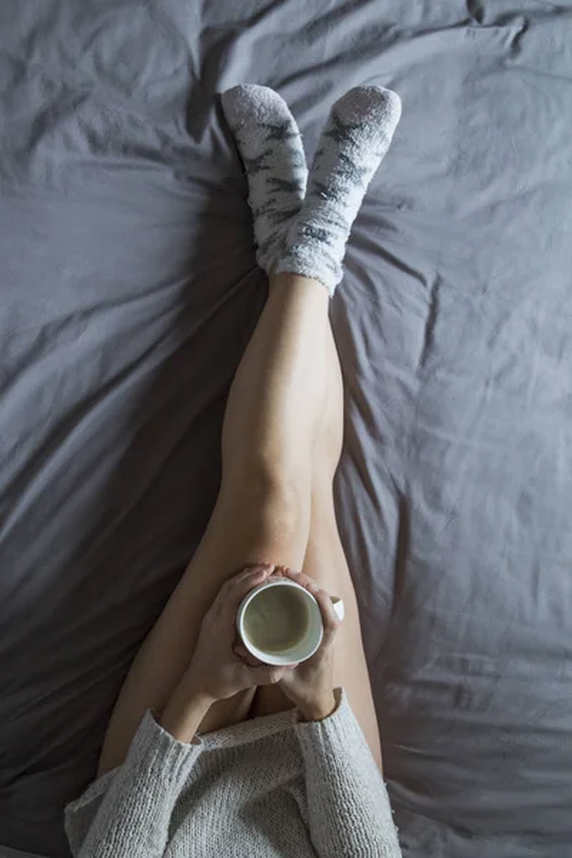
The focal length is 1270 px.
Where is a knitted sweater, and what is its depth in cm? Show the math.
Location: (240, 794)
Endpoints: (66, 808), (383, 785)
Span in pixels = √((383 - 66)² + (808 - 785)²) = 318 px
Actual span ≈ 34.3 cm
Depth = focal length × actual span / span in pixels = 1270 × 34.3 / 318 = 137.0 cm
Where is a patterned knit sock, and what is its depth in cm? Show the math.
Location: (341, 182)
Endpoints: (305, 275), (376, 86)
Span in pixels = √((376 - 305)² + (275 - 86)²) = 202 px
Actual span ≈ 25.3 cm
Depth = focal length × actual span / span in pixels = 1270 × 25.3 / 202 = 159.1 cm
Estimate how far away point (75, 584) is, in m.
1.49
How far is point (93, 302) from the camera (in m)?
1.55
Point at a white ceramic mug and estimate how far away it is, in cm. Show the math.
Location: (303, 642)
Endpoints: (239, 634), (342, 618)
Span in pixels = √((342 - 239)² + (634 - 618)²) = 104 px
Actual span ≈ 10.3 cm
Depth = focal length × actual span / span in pixels = 1270 × 10.3 / 104 = 125.8 cm
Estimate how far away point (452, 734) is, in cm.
153.8
